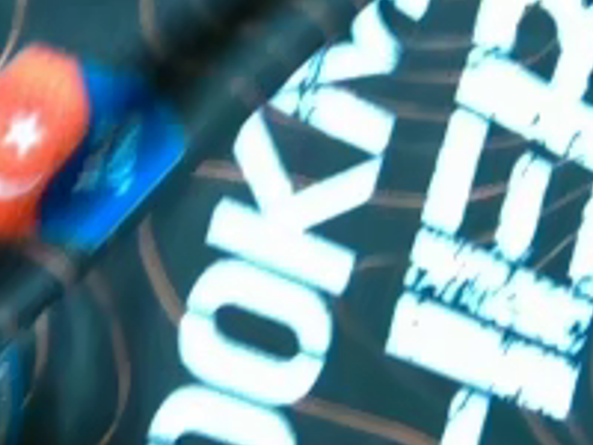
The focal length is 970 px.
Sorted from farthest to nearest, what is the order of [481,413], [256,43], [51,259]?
[481,413]
[256,43]
[51,259]

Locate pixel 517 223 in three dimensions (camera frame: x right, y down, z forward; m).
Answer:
(0.045, 0.000, 0.222)

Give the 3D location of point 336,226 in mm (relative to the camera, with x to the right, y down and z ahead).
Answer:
(7, 1, 196)

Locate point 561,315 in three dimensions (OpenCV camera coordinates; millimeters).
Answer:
(56, 20, 228)

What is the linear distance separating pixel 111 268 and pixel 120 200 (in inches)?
0.64

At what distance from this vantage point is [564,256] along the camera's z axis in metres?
0.23

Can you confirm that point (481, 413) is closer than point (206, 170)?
No

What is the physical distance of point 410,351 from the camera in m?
0.20

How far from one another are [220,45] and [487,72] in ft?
0.22

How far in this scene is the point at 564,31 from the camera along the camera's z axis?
232 millimetres

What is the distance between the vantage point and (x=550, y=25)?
23.0 centimetres

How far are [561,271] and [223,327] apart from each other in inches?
3.36

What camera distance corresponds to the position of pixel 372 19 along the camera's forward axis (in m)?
0.20

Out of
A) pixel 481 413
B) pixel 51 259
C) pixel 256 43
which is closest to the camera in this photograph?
pixel 51 259

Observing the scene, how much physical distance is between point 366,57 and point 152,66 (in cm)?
4.9

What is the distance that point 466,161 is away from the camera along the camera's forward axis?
0.706 ft

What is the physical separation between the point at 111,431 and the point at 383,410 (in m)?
0.06

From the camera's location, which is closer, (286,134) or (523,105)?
(286,134)

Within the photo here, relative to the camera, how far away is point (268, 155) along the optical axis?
0.19 meters

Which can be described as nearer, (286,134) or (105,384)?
(105,384)

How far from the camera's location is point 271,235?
7.37 inches

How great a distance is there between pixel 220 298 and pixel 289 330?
16 mm

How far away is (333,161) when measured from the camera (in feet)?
0.64
